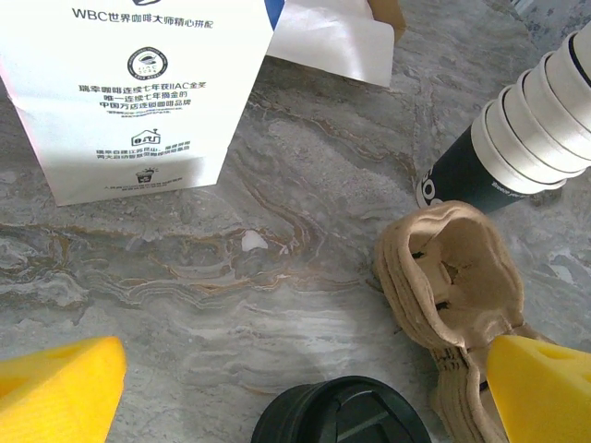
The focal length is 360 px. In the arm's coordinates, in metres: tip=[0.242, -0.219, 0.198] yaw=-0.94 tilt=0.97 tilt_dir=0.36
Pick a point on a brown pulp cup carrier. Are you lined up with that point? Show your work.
Brown pulp cup carrier: pixel (446, 269)
Going straight down, the gripper lands at: (206, 388)
Error right in the image ≈ 0.188 m
Error up in the image ≈ 0.096 m
Image right, in the arm's axes = (cos(yaw), sin(yaw)) = (cos(-0.94), sin(-0.94)) = (0.590, -0.808)
Image up, in the arm's axes = (-sin(yaw), cos(yaw)) = (0.808, 0.590)
Move = error right · image right + error up · image up = 0.188 · (0.590, -0.808) + 0.096 · (0.808, 0.590) = (0.188, -0.095) m
Goal = tip + move = (0.242, -0.219) + (0.188, -0.095) = (0.430, -0.314) m
Distance to move = √(0.188² + (-0.095)²) = 0.211 m
Lined up (within 0.02 m)? 0.211 ≥ 0.02, so no
